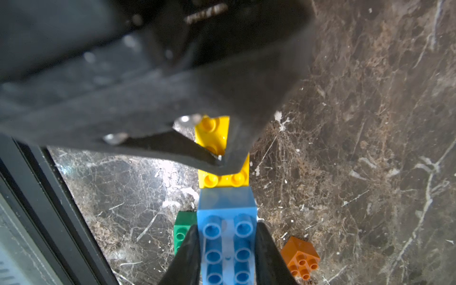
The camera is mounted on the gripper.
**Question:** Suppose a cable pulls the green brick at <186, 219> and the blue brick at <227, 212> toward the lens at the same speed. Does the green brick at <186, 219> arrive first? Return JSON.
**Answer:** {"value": "no"}

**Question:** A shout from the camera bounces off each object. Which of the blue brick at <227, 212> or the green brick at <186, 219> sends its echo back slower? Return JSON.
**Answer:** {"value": "the green brick"}

